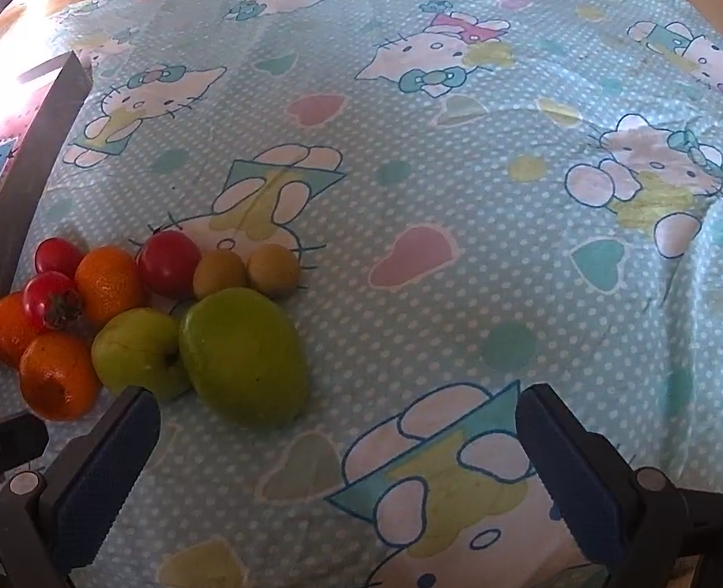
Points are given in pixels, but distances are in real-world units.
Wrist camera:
The straight-line distance between pixel (242, 450) and pixel (597, 515) is 13 cm.
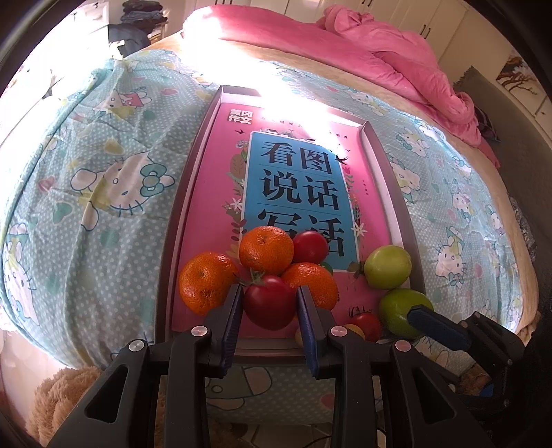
The straight-line distance between pixel (187, 253) and pixel (230, 126) is 16 cm.
